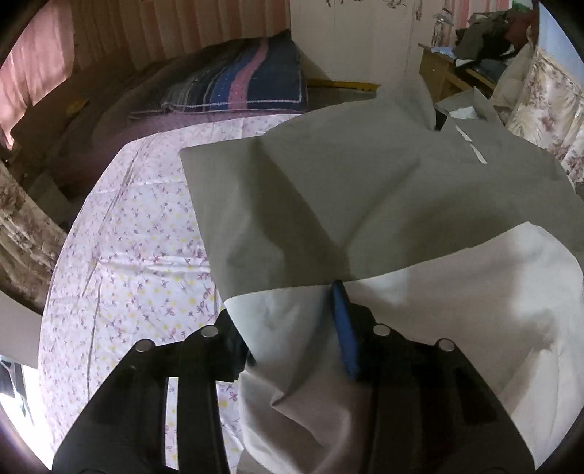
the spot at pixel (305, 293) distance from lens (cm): 9.9
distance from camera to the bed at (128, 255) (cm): 14.3
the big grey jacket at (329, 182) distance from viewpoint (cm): 14.3
